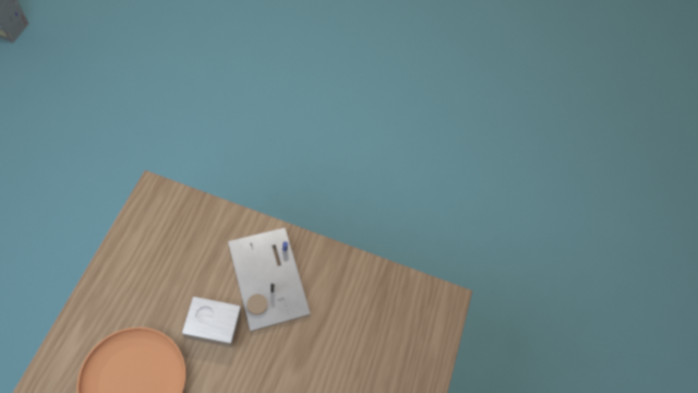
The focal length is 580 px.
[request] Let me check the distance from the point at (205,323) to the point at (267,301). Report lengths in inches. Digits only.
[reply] 5
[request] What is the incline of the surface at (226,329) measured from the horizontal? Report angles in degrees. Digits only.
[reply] 0
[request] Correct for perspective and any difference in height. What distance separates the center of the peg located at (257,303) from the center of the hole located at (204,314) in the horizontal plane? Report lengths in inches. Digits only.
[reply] 4
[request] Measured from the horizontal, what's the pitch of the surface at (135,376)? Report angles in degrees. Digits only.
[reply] 0
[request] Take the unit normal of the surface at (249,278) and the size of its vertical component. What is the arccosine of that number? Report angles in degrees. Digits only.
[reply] 0
